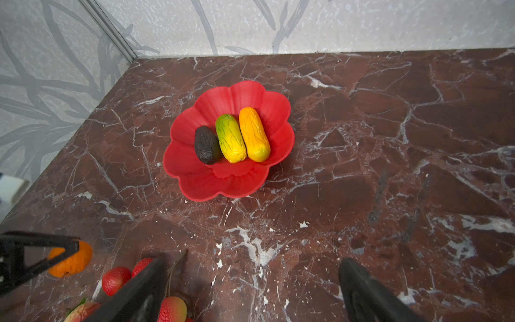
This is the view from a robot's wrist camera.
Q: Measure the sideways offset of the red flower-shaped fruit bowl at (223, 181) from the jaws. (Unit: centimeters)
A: left 4.9 centimetres
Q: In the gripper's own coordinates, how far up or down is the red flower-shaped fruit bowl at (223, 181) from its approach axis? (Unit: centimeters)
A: down 9.8 centimetres
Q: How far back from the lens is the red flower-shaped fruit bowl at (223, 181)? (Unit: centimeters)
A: 34.2 centimetres
